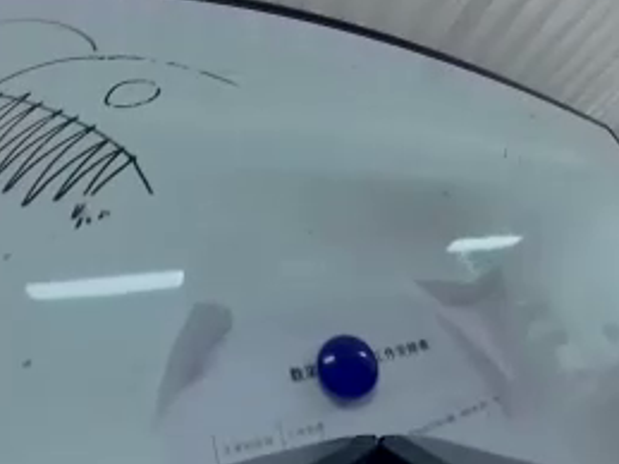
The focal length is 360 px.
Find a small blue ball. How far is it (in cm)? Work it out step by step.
Pixel: (347, 364)
Edge pixels: (348, 336), (348, 400)
Apparent size = 400 - 336 = 64 px
Actual size ≈ 2.8 cm
Distance from the camera = focal length * actual size / apparent size = 360 * 2.8 / 64 = 15.7 cm
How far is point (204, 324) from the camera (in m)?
0.141
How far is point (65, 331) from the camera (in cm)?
11.3
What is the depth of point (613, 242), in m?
0.384
